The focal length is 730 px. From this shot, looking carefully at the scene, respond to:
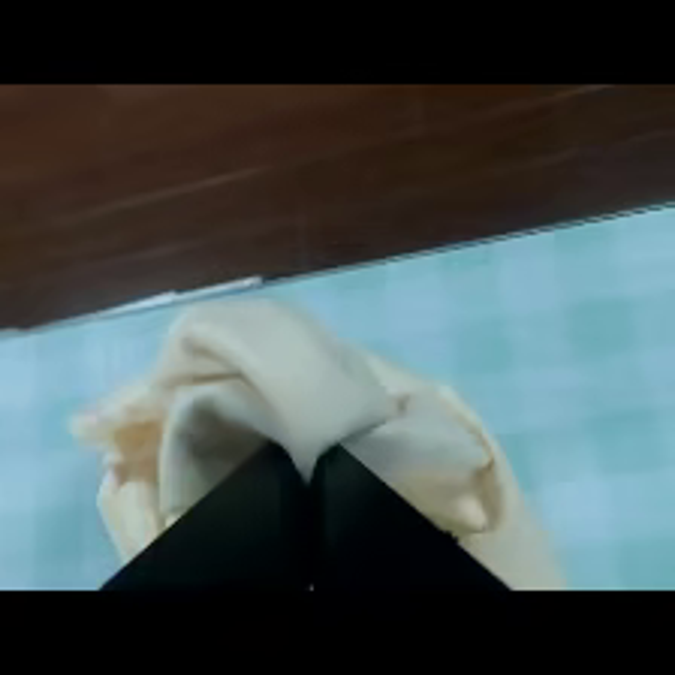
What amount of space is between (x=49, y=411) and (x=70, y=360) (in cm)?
4.3

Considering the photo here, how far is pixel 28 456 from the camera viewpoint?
55.2 centimetres

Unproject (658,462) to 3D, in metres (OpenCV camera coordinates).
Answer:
(0.214, 0.071, 0.451)

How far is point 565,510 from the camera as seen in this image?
456 millimetres

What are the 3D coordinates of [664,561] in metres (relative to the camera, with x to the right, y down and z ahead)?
(0.210, 0.128, 0.435)

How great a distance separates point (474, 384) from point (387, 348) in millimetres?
65

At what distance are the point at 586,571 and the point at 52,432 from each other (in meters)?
0.39

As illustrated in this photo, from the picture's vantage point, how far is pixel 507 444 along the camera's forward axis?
1.557ft

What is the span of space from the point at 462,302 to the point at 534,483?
132 millimetres

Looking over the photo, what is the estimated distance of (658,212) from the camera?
49.3 centimetres

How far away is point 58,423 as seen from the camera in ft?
1.82

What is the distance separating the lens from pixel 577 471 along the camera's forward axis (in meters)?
0.46

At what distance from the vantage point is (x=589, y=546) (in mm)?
447

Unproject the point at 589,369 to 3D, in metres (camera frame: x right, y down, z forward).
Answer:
(0.180, 0.013, 0.475)

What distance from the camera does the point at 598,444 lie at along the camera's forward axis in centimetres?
46.2

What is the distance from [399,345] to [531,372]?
0.299 feet

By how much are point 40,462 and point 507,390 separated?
1.138 feet

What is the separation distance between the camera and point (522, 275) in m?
0.50
